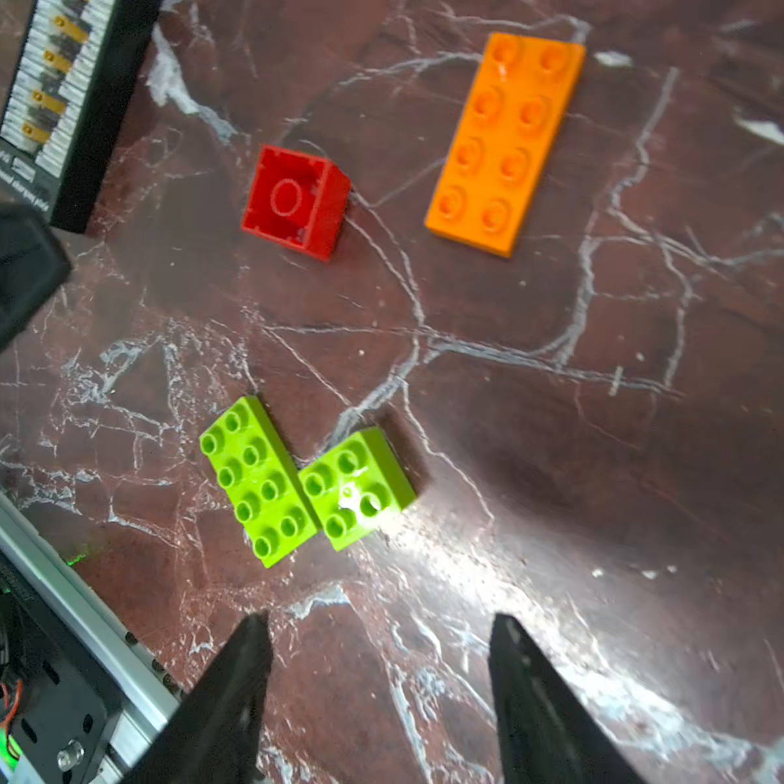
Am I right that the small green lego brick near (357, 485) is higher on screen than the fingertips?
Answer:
Yes
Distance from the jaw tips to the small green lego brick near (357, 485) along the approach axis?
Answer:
Roughly 67mm
